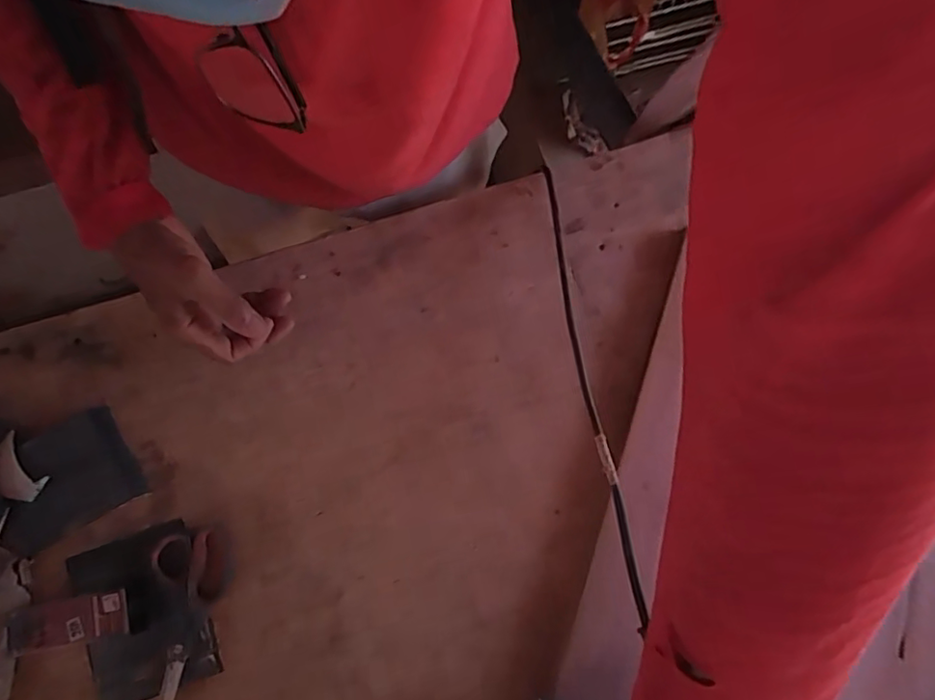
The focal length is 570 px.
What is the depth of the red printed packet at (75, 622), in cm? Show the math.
Opposite edges: (6, 633), (127, 609)
True size: about 10.5 cm
Size in the image = sqrt((127 - 6)^2 + (633 - 609)^2) = 123 px
Depth = focal length * true size / size in the image = 570 * 10.5 / 123 = 48.7 cm
